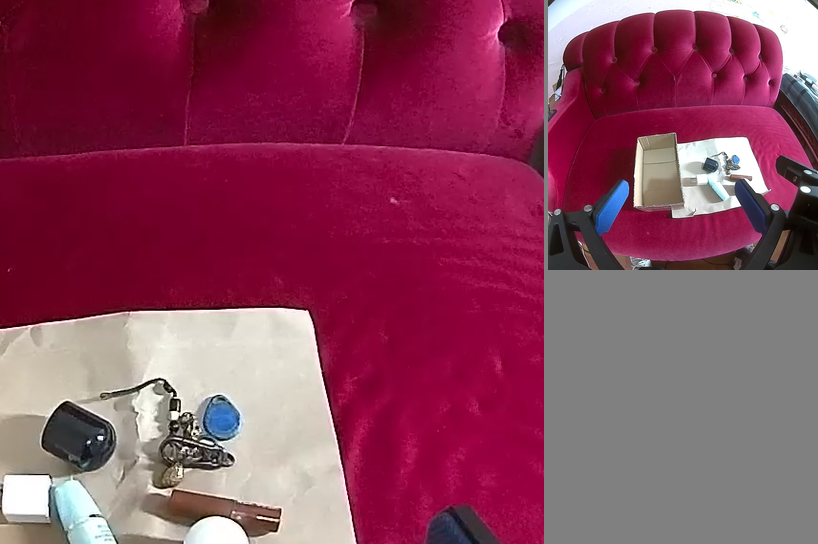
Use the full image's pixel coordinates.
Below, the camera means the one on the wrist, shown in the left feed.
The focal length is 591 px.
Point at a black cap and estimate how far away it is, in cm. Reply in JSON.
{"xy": [77, 434], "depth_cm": 36.7}
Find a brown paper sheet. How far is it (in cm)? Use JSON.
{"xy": [247, 367], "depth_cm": 42.8}
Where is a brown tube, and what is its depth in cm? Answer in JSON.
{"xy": [223, 508], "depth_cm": 36.2}
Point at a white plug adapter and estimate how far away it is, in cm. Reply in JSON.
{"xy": [25, 501], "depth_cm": 34.9}
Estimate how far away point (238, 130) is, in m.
0.59
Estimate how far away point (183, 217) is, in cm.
51.7
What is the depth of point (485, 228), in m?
0.53
